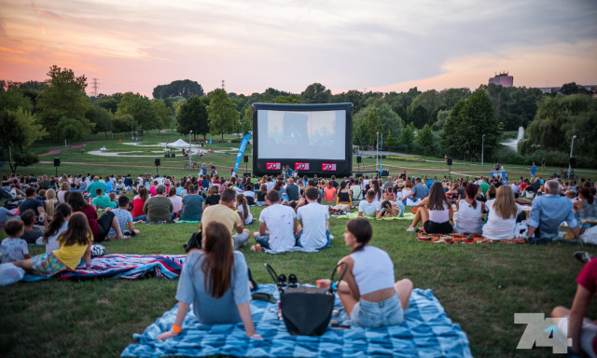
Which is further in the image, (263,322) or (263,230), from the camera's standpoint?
(263,230)

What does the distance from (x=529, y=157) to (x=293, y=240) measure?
143ft

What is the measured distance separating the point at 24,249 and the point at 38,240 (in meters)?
2.06

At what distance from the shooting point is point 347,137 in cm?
2167

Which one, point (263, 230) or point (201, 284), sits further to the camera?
point (263, 230)

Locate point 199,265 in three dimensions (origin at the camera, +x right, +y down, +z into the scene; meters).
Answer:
(-0.82, 0.71, 3.10)

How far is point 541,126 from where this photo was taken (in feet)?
131

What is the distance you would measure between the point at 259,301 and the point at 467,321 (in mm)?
2079

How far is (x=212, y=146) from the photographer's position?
2061 inches

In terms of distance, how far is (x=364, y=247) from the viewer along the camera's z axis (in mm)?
3264

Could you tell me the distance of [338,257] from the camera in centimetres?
570

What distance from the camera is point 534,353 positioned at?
301 cm

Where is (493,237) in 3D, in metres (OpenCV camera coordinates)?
(3.36, 1.00, 6.48)

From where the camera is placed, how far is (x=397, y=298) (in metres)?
3.30

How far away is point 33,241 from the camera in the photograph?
6699 millimetres

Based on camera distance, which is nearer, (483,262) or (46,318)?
(46,318)

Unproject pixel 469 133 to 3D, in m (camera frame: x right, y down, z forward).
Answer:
(22.74, -6.01, 50.06)

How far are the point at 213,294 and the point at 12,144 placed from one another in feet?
101

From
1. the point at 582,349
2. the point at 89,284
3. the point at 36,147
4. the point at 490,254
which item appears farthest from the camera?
the point at 36,147

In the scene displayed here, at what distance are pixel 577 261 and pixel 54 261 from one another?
6705 millimetres

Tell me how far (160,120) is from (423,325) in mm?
68206

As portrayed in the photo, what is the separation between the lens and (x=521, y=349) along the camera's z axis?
10.2 ft

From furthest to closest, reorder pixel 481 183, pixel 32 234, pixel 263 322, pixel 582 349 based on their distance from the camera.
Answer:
1. pixel 481 183
2. pixel 32 234
3. pixel 263 322
4. pixel 582 349
